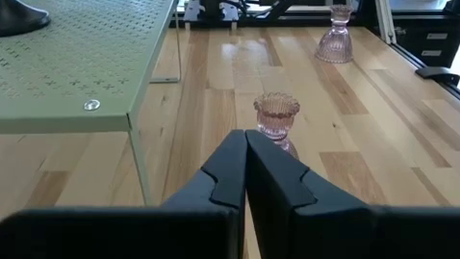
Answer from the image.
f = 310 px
1. How far would the fingers have to move in a straight line to touch the black holder at <11, 19>?
(A) 0.309 m
(B) 0.631 m
(C) 1.291 m
(D) 2.639 m
(A) 0.309 m
